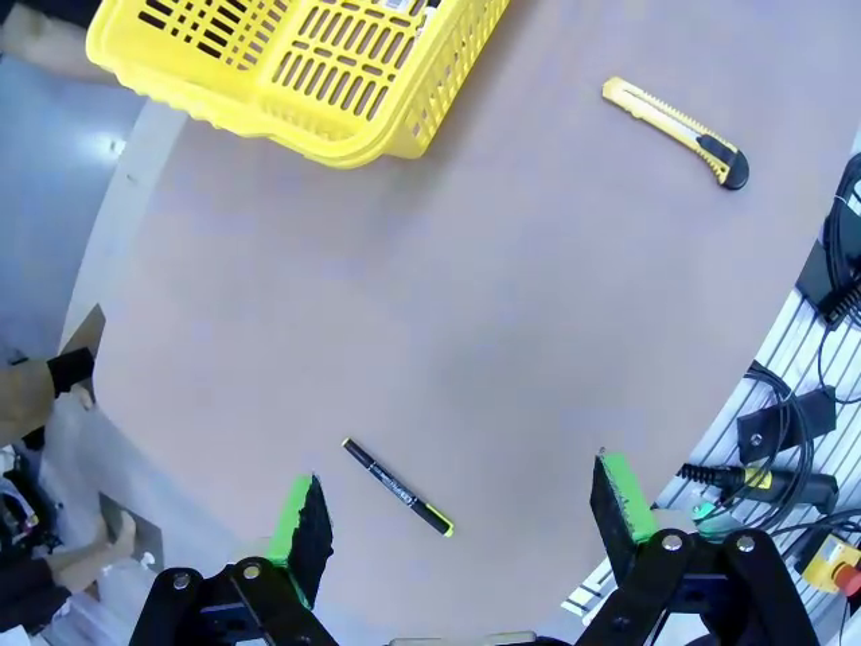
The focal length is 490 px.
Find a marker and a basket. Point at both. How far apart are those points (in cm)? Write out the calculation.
Marker: pixel (435, 518), depth ≈ 43.3 cm
Basket: pixel (345, 81), depth ≈ 40.3 cm
Offset in the image plane ≈ 41.3 cm
Depth offset = 43.3 − 40.3 = 3.0 cm
Total distance = √(offset in the image plane² + depth offset²) = √(41.3² + 3.0²) = 41.4 cm
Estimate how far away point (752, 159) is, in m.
0.341
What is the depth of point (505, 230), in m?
0.395
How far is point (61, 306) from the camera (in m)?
1.652
